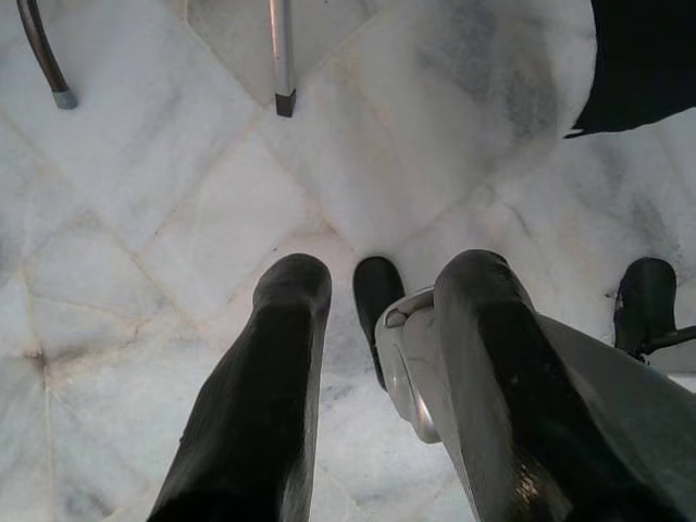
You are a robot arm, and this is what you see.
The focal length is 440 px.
1. Quick one: depth of the spot at pixel <251, 179>?
Approx. 60.5 cm
2. What depth does the camera see the pale marble floor at <164, 196> at?
Approx. 61.2 cm
3. Measure the straight-line distance from the spot at pixel <159, 473> to the pale marble floor at <164, 196>.
Approx. 39.4 cm
4. I'd like the distance from the camera to the spot at pixel <19, 370>.
Approx. 63.6 cm
5. Judging from the image, how far is the spot at pixel <19, 370> from the spot at pixel <334, 451>?
Approx. 46.7 cm
6. Estimate, in the real 3D scene, the distance from the spot at pixel <26, 152> to the spot at pixel <320, 144>.
Approx. 41.1 cm
